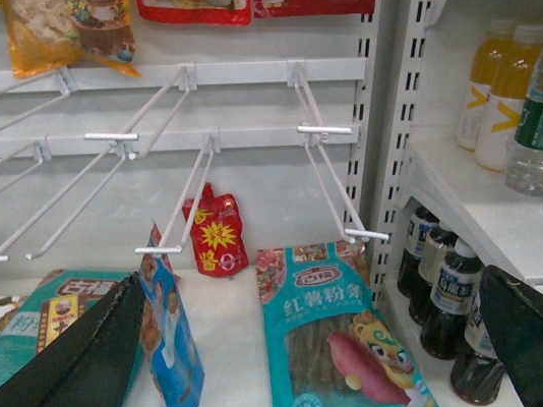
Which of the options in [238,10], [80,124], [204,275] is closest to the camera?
[238,10]

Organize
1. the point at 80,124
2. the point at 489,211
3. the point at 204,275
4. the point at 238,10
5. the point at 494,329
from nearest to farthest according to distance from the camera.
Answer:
the point at 494,329
the point at 489,211
the point at 238,10
the point at 80,124
the point at 204,275

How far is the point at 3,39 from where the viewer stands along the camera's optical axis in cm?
53.7

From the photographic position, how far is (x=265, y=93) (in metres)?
0.59

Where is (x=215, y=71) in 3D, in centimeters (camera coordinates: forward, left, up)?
(55.4, 7.7, 18.0)

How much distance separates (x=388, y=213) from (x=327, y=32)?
334 mm

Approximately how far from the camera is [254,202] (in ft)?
2.29

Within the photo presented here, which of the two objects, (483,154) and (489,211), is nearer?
(489,211)

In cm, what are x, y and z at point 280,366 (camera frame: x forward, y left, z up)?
(54.2, -1.1, -21.8)

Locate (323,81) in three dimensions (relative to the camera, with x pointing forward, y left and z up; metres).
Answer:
(0.595, -0.076, 0.178)

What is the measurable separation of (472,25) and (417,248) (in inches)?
13.96

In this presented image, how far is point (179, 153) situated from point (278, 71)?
198 mm

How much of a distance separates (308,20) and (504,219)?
0.35m

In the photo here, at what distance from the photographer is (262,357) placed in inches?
22.73

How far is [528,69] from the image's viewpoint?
474mm

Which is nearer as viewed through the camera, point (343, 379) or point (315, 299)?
point (343, 379)

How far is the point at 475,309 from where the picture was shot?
1.709ft

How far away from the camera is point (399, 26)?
589 millimetres

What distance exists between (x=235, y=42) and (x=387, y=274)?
51.9 centimetres

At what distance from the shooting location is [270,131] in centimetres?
60.9

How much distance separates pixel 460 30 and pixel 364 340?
455mm

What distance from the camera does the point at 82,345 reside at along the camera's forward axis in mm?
73

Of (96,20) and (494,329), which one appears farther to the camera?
(96,20)
